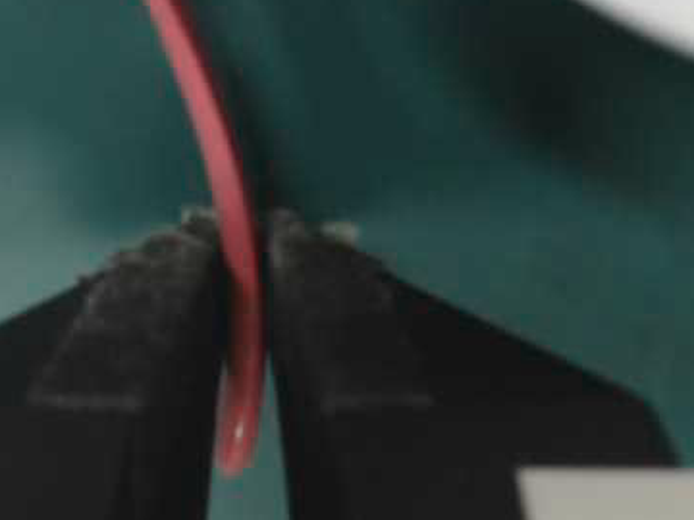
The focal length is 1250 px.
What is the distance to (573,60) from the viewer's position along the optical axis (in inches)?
6.84

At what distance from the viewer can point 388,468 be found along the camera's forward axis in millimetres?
79

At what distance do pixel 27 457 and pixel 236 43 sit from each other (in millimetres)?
96

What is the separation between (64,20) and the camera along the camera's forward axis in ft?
0.519

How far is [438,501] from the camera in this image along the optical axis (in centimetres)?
7.6

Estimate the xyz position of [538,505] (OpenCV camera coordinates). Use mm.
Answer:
(11, 15, 76)

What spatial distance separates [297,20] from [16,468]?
0.099 metres

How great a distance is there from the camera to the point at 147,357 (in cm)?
10.1

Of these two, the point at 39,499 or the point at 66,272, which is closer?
the point at 39,499

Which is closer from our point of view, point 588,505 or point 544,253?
point 588,505

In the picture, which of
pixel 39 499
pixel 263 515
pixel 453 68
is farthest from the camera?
pixel 263 515

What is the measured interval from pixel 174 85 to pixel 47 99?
0.017 meters

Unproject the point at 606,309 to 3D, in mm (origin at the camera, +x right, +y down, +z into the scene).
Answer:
(39, 7, 192)

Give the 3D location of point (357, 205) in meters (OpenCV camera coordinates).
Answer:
(0.001, -0.008, 0.177)

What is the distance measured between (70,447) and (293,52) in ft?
0.316

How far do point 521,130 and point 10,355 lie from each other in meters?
0.096

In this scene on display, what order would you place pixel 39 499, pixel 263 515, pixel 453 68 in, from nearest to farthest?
1. pixel 39 499
2. pixel 453 68
3. pixel 263 515

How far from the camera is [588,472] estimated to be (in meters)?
0.079

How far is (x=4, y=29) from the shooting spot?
15.7cm

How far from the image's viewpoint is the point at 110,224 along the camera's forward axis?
0.172 meters

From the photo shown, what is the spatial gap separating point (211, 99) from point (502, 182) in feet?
0.157

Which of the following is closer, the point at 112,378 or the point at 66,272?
the point at 112,378

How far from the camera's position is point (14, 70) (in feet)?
0.525
